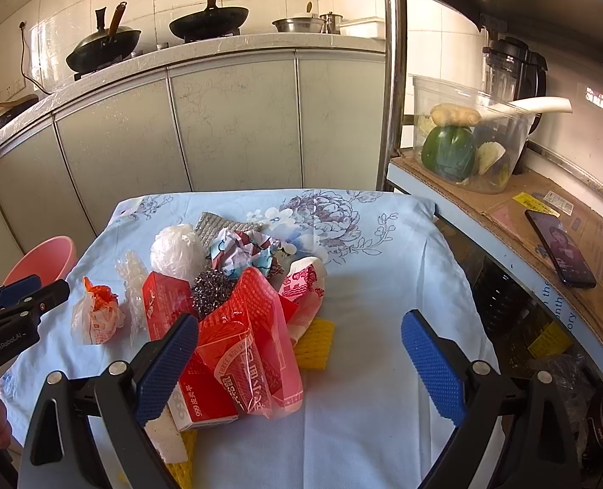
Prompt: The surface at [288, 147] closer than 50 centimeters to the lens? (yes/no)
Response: no

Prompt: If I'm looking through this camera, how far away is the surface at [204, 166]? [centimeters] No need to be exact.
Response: About 77 centimeters.

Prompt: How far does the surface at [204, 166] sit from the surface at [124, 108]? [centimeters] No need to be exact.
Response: Around 33 centimeters, point to point.

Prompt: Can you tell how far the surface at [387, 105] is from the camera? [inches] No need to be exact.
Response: That's 16 inches.

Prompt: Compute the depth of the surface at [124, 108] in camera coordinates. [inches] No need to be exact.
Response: Around 22 inches.

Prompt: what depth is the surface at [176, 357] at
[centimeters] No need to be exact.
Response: 8 centimeters.

